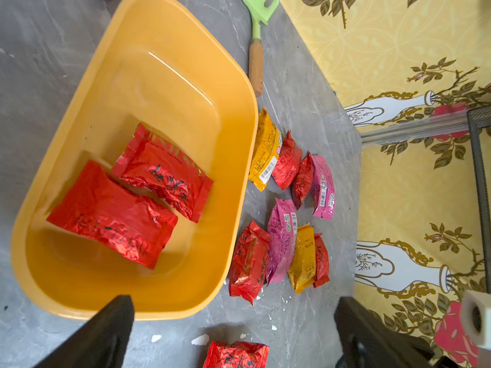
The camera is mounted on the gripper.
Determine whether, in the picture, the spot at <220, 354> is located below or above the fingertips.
Below.
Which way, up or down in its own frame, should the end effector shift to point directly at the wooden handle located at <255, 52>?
Up.
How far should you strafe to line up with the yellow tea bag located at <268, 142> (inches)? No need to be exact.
Right: 2 in.
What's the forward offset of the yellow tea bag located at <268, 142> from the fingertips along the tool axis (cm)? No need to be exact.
~25 cm.
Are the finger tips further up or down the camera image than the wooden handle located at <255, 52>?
Down.
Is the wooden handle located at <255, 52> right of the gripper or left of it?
Right.
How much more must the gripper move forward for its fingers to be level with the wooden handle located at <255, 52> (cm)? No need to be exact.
~34 cm.
